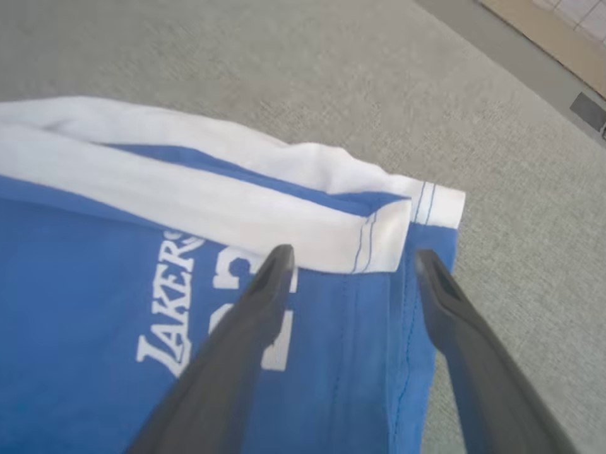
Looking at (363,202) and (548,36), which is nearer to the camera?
(363,202)

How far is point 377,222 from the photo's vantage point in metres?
0.118

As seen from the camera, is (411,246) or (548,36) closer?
(411,246)

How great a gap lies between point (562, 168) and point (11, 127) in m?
0.252

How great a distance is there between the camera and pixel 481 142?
5.89 inches

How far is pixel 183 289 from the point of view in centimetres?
11.8

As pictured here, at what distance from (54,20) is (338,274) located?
19.8 centimetres

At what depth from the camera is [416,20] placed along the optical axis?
0.172m

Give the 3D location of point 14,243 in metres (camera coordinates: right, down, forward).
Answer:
(-0.105, 0.006, 0.123)

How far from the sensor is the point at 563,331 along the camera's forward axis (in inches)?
4.95

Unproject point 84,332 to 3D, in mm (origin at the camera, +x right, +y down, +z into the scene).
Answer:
(-75, 37, 116)

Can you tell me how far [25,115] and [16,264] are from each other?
0.215 ft

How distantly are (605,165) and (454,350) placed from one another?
17.0 cm

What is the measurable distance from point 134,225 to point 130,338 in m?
0.041

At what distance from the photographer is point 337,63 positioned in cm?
16.0

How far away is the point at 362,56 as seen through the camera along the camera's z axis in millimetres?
162

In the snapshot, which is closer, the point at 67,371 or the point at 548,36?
the point at 67,371

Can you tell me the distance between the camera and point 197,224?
0.401ft

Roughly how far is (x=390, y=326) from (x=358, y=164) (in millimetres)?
68

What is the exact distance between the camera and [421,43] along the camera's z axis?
0.167 m

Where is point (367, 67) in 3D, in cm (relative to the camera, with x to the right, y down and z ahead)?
(3.4, -8.4, 16.0)
